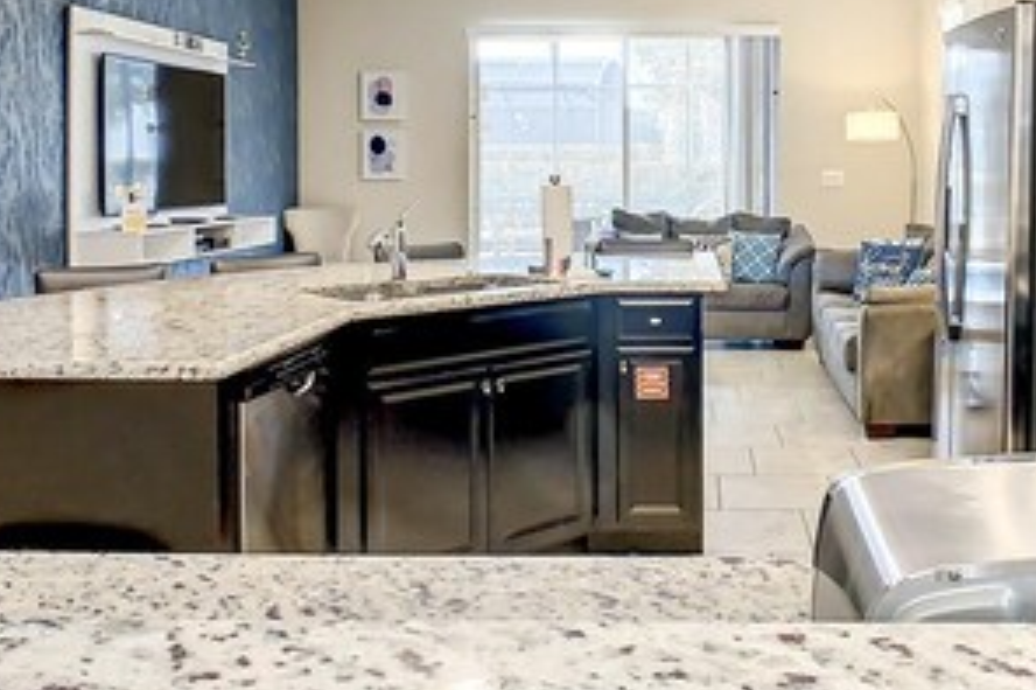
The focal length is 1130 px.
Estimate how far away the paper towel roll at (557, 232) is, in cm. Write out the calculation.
Opposite edges: (556, 175), (558, 279)
True size ≈ 35.6 cm
Size in pixels = √((558 - 556)² + (279 - 175)²) = 104 px
Depth = focal length · true size / size in pixels = 1130 · 35.6 / 104 = 386.8 cm
